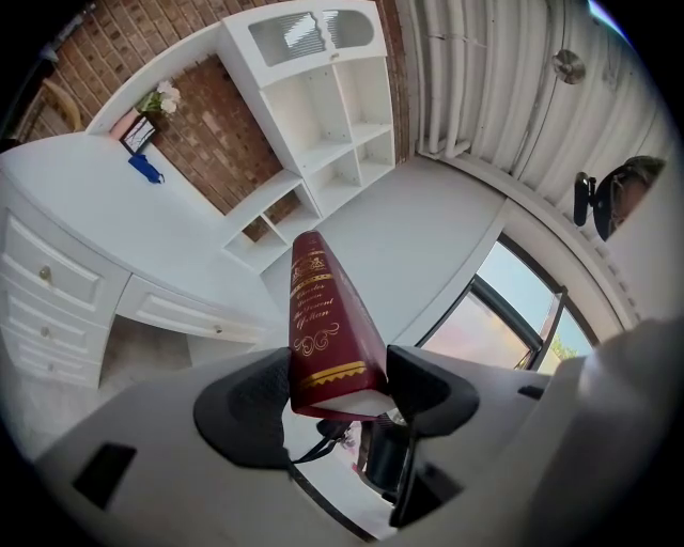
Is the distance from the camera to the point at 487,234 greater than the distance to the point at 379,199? No
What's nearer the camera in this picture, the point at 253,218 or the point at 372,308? The point at 253,218
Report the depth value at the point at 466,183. 109.6 centimeters
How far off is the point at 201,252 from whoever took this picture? 47.3 centimeters
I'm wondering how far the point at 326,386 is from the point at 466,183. 172.5 centimeters
